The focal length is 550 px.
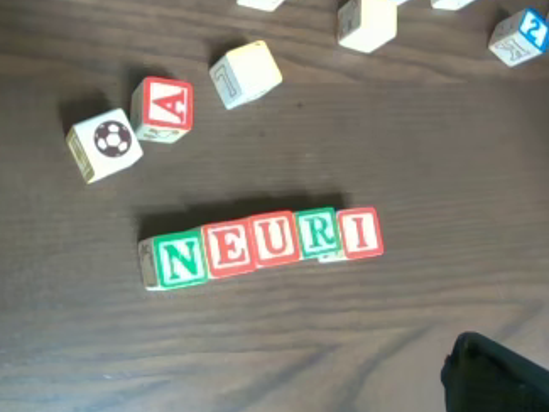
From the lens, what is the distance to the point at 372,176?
1.350ft

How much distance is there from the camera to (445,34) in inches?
18.60

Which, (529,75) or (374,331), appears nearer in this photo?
(374,331)

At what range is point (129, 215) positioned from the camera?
0.319 metres

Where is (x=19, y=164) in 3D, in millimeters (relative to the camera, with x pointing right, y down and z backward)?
(-144, -23, -291)

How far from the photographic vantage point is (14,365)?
276mm

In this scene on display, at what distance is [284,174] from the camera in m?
0.376

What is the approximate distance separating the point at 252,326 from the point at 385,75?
219 millimetres

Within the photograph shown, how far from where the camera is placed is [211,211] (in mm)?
346

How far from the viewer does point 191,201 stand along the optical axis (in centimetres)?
34.0

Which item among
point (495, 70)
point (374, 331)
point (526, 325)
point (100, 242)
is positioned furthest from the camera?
point (495, 70)

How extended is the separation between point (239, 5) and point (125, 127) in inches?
5.57

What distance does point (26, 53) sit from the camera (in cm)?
30.2

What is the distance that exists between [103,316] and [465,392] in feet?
0.803

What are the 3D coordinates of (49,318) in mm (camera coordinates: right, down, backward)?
(-123, 62, -288)

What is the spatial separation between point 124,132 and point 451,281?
266 millimetres

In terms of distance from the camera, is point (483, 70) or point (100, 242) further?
point (483, 70)

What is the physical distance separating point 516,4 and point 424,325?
12.05 inches

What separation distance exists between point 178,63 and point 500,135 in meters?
0.279

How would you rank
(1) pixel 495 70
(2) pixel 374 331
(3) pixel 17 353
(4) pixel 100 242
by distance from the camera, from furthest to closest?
(1) pixel 495 70 > (2) pixel 374 331 > (4) pixel 100 242 > (3) pixel 17 353

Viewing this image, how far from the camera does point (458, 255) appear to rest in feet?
1.436

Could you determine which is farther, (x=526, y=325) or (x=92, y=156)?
(x=526, y=325)

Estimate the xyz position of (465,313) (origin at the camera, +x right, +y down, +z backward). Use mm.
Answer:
(134, 77, -432)
